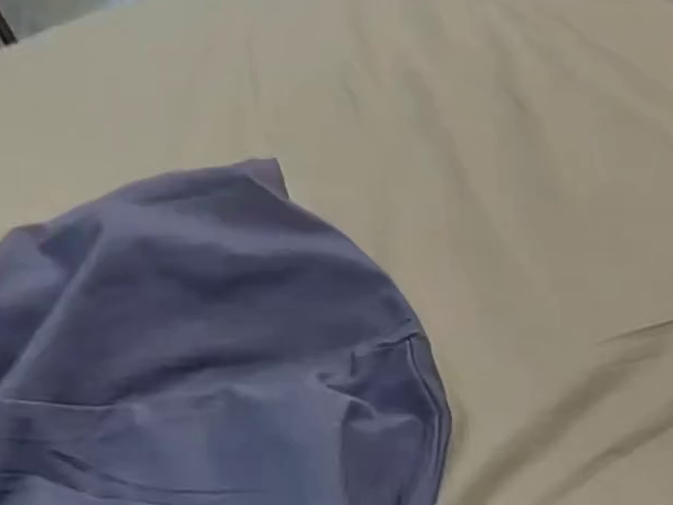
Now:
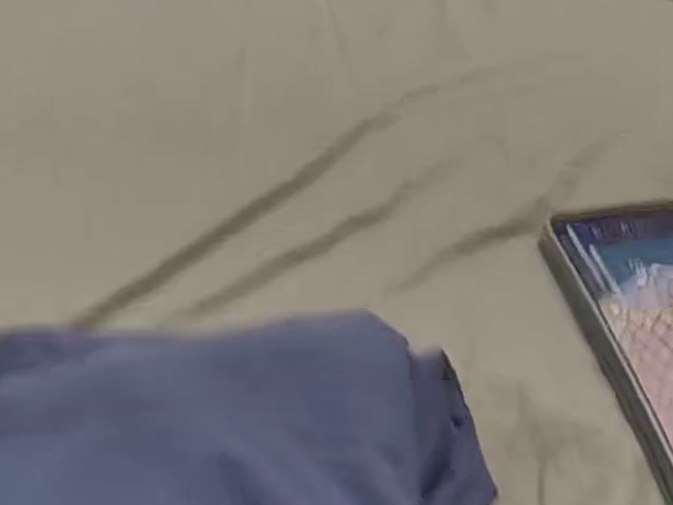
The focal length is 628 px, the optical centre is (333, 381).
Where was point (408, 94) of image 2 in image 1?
[455, 482]
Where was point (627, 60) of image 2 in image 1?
out of view
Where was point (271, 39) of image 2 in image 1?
hidden
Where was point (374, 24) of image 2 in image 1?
[357, 245]
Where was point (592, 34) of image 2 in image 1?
out of view
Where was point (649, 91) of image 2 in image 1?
out of view
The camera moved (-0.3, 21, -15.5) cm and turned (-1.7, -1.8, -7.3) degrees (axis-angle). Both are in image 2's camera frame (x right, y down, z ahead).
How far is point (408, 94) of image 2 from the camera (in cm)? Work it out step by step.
Same point in image 1: (455, 482)
Lens distortion: too large to triangulate
Estimated depth ~ 36.1 cm
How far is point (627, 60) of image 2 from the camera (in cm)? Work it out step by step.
Same point in image 1: out of view, so can't triangulate
Estimated depth ~ 37.3 cm
